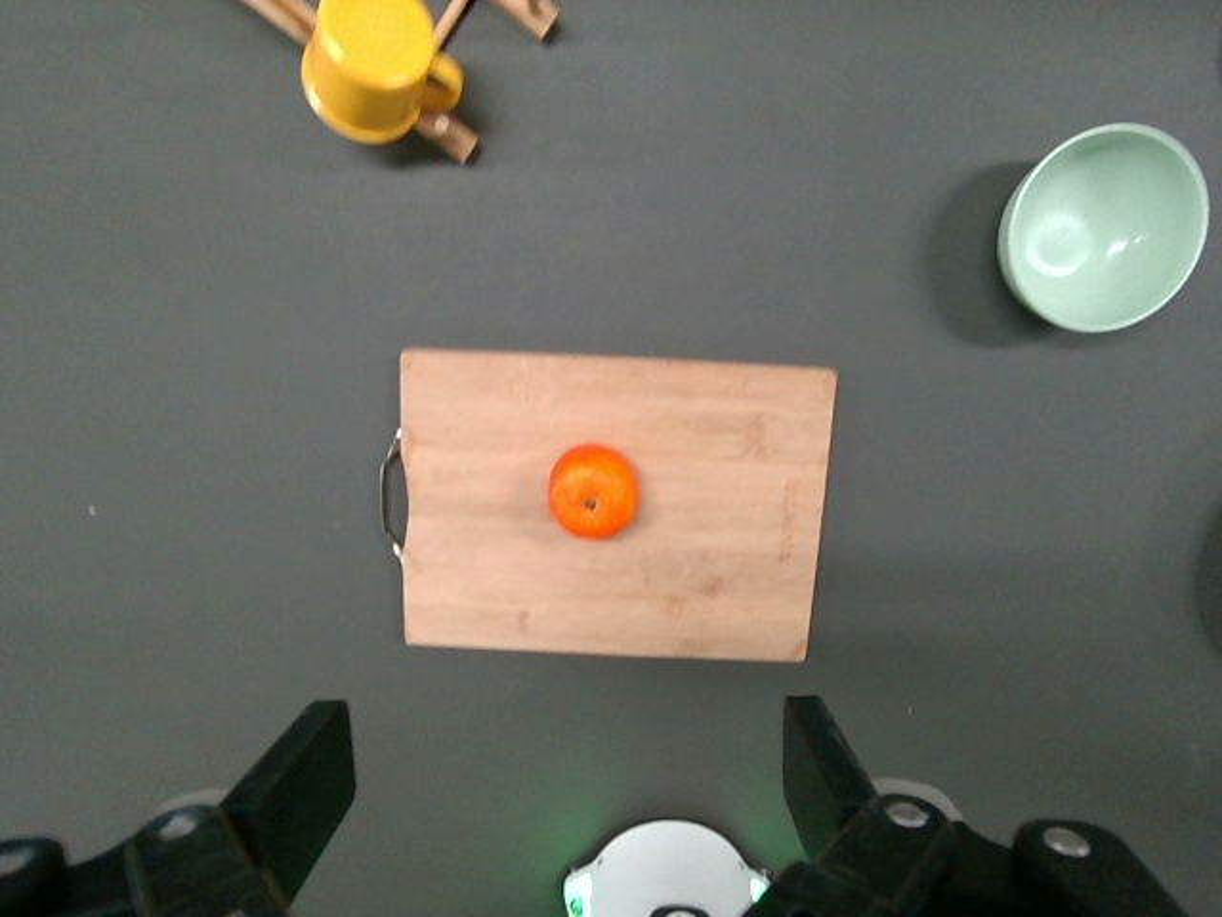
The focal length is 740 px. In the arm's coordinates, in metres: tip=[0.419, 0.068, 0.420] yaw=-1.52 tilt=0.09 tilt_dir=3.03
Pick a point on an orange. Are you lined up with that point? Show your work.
Orange: at (592, 486)
Where the gripper would land: (610, 458)
Gap right in the image ≈ -0.012 m
Gap up in the image ≈ -0.016 m
Image right, in the arm's axes = (cos(yaw), sin(yaw)) = (cos(-1.52), sin(-1.52)) = (0.051, -0.999)
Image up, in the arm's axes = (-sin(yaw), cos(yaw)) = (0.999, 0.051)
Move = gap right × image right + gap up × image up = -0.012 × (0.051, -0.999) + (-0.016) × (0.999, 0.051) = (-0.017, 0.011) m
Target = tip + move = (0.419, 0.068) + (-0.017, 0.011) = (0.402, 0.079) m
Distance to move = √((-0.017)² + 0.011²) = 0.02025 m
Lined up (within 0.02 m)? 0.02025 ≥ 0.02, so no
